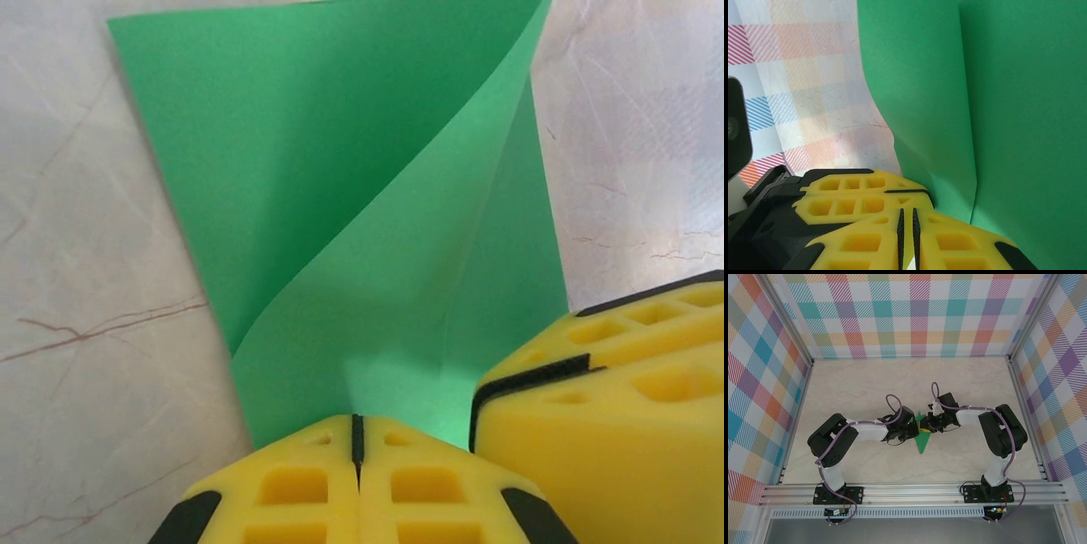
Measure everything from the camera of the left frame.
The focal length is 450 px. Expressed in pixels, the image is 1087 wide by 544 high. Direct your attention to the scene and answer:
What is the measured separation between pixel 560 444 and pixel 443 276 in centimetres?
5.0

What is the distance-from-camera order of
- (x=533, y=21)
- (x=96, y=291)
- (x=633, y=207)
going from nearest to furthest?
1. (x=96, y=291)
2. (x=533, y=21)
3. (x=633, y=207)

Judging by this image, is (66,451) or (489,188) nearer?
(66,451)

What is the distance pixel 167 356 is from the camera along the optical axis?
0.07 m

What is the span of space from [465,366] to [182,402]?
71mm

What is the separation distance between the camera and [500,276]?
0.384ft

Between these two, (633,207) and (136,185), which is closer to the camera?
(136,185)

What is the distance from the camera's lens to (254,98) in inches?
2.92

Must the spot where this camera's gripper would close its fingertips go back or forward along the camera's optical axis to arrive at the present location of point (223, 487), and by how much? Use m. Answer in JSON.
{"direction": "back", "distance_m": 0.030}

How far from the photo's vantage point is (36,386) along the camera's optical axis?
6.2 cm

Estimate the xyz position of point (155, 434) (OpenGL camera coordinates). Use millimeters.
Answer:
(-33, -27, -73)

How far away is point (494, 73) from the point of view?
0.10 m

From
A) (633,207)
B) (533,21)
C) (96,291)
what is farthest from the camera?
(633,207)

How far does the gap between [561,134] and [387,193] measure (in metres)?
0.06

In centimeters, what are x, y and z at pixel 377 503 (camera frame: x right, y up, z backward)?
(0.3, -3.0, -5.8)

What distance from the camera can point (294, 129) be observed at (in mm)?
79

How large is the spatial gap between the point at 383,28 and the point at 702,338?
3.19 inches

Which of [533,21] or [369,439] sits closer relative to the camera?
[369,439]

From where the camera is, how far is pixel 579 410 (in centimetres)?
6.1

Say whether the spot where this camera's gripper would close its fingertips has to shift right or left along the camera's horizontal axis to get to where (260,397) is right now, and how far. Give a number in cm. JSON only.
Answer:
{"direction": "left", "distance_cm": 1.8}

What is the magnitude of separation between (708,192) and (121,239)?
218mm

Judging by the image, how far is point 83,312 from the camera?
0.211ft

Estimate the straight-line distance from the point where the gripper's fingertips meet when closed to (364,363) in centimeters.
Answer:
1.6

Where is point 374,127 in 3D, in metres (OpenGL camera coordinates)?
(0.004, 0.029, -0.089)

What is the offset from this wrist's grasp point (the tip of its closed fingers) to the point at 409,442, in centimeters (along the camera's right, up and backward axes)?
(0.8, 0.6, 1.6)

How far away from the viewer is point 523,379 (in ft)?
0.26

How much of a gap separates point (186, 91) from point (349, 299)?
47 mm
